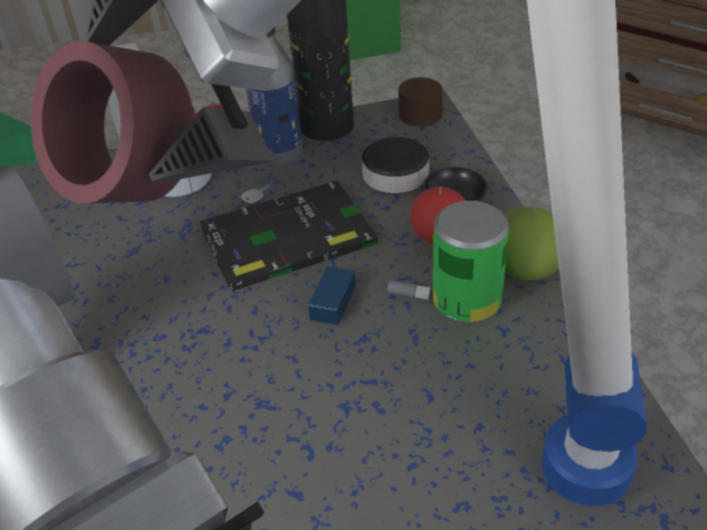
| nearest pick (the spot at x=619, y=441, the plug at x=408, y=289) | the spot at x=619, y=441 |
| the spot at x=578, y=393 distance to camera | 61.6 cm |
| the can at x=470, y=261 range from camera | 77.9 cm |
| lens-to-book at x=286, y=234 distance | 94.7 cm |
